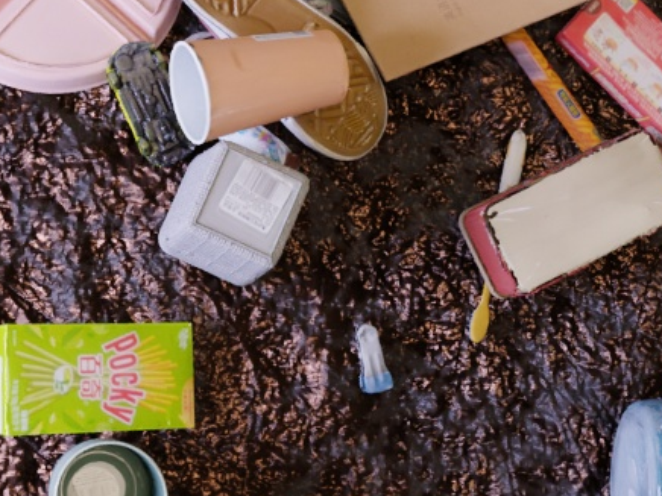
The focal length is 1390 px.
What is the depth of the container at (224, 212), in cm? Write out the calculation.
Endpoints: (258, 154), (207, 271)
Real size ~ 10.1 cm
Apparent size = sqrt((258 - 207)**2 + (271 - 154)**2) = 128 px
Depth = focal length * real size / apparent size = 1390 * 10.1 / 128 = 109.7 cm
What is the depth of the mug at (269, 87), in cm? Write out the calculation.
Endpoints: (169, 91), (349, 76)
Real size ~ 13.8 cm
Apparent size = sqrt((349 - 169)**2 + (91 - 76)**2) = 181 px
Depth = focal length * real size / apparent size = 1390 * 13.8 / 181 = 106.0 cm
